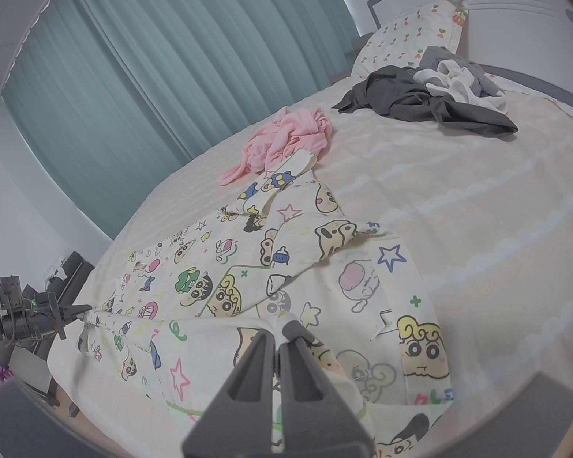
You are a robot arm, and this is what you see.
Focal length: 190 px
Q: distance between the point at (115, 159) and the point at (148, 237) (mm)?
1541 millimeters.
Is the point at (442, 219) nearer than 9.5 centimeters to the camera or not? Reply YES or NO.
NO.
